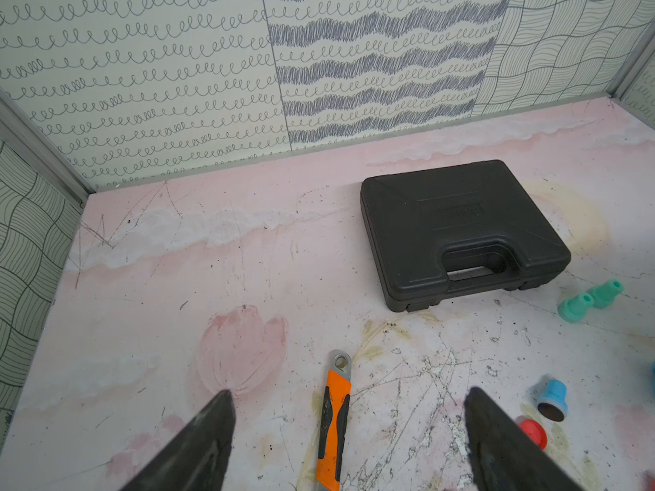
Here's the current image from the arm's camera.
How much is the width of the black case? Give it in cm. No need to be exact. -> approx. 23 cm
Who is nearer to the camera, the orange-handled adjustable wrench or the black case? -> the orange-handled adjustable wrench
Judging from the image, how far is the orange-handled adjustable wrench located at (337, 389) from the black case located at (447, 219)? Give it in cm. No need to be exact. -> approx. 24 cm
